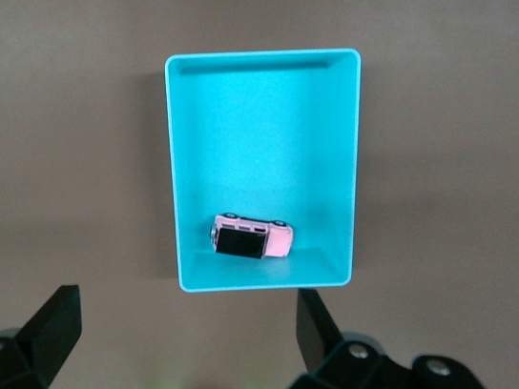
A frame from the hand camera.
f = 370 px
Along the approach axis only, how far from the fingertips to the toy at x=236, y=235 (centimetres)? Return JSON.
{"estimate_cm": 34.9}
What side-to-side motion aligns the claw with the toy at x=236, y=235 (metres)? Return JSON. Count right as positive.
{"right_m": 0.042}
